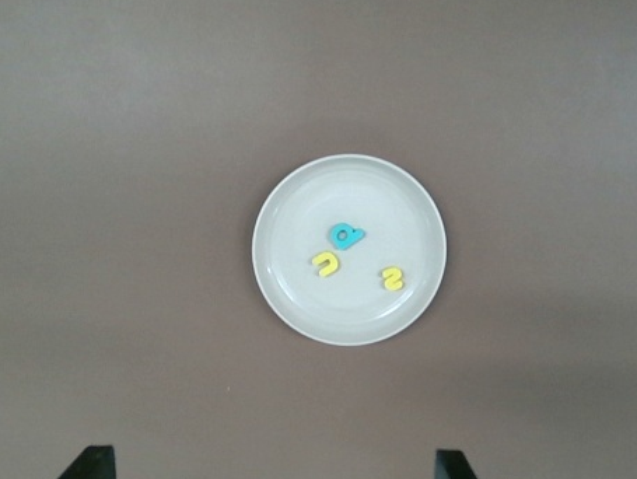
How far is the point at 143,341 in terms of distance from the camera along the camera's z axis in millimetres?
610

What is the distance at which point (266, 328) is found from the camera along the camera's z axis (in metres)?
0.60

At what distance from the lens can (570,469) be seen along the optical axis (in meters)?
0.60

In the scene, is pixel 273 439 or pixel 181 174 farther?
pixel 273 439

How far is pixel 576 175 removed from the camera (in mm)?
553

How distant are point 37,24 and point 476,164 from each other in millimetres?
476

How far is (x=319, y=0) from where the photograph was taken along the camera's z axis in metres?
0.55

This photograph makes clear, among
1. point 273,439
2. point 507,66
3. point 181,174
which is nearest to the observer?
point 507,66

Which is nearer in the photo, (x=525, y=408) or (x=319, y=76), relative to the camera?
(x=319, y=76)

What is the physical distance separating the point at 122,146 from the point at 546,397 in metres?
0.54

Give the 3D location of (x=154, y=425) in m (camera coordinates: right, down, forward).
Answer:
(-0.193, 0.218, 0.624)

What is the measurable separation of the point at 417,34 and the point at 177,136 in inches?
10.47

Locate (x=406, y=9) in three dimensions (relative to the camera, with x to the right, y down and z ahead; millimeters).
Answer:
(87, -226, 541)

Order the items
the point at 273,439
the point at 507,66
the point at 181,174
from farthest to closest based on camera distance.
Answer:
the point at 273,439, the point at 181,174, the point at 507,66

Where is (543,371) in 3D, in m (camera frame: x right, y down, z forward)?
(0.246, 0.145, 0.585)

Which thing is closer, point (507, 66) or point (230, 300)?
point (507, 66)

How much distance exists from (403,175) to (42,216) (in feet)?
1.29

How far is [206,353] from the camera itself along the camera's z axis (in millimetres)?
607

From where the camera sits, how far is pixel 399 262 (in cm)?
57.3

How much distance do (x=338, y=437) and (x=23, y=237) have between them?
16.56 inches

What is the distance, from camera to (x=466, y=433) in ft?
1.97

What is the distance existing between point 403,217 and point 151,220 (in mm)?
270

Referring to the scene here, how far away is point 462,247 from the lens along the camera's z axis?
1.873 ft
